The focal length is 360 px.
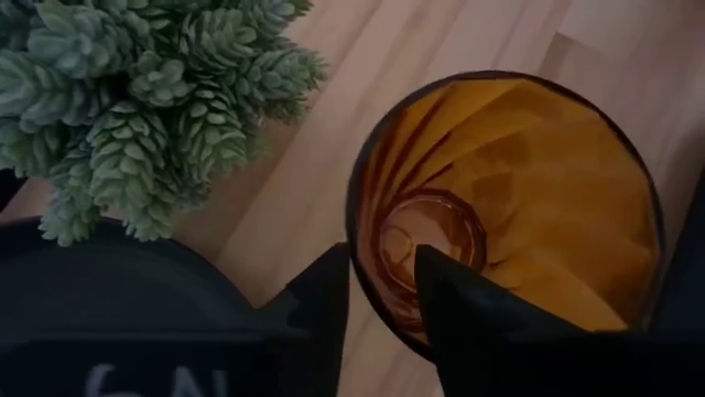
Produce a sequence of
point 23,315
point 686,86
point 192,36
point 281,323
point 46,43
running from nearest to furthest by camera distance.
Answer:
point 281,323 → point 46,43 → point 192,36 → point 23,315 → point 686,86

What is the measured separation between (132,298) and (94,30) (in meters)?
0.145

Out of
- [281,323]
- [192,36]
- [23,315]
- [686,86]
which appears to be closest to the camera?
[281,323]

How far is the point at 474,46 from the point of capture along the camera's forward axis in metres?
0.232

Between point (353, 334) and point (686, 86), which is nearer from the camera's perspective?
point (353, 334)

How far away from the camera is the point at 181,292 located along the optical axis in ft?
0.602

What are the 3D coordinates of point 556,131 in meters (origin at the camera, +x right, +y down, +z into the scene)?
(0.061, -0.021, 0.108)

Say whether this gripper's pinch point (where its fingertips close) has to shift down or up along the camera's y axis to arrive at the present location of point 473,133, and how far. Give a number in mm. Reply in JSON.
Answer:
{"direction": "up", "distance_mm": 41}

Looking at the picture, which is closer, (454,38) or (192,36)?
(192,36)

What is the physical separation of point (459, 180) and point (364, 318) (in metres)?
0.108

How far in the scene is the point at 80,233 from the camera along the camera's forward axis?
13.6 cm

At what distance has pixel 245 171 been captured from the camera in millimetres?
208

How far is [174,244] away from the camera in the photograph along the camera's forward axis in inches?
6.92

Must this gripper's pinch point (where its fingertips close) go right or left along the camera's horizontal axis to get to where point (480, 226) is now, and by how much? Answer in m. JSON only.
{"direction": "right", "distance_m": 0.034}

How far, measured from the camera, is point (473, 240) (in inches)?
4.98

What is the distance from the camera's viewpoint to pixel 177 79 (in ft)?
0.355

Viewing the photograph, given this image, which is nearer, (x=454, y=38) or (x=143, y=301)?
(x=143, y=301)

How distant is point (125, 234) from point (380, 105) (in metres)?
0.159

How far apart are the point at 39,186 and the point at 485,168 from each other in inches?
9.68

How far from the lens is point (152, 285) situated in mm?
186

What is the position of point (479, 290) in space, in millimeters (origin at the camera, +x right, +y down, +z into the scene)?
(26, 18, 74)

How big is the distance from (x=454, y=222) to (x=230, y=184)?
0.134 m

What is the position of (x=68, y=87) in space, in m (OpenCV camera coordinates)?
(-0.079, -0.031, 0.097)

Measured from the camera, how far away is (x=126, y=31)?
0.317ft

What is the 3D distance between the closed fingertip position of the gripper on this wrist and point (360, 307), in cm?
9.9

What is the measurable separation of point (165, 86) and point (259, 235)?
0.353 ft

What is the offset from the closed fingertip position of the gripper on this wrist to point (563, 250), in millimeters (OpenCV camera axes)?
(55, -4, 1)
